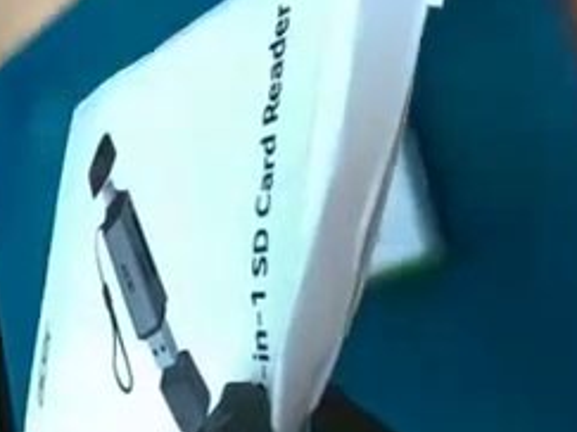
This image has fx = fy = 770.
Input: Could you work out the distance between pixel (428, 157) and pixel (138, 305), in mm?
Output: Roughly 122 millimetres.
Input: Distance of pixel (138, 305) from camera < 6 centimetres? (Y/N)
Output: N.
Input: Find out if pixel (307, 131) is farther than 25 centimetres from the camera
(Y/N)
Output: N.
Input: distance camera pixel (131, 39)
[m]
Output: It's roughly 0.253 metres from the lens.
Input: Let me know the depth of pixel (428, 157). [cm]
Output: About 23.5 centimetres.
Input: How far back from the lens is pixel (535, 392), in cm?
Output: That's 20.8 centimetres.
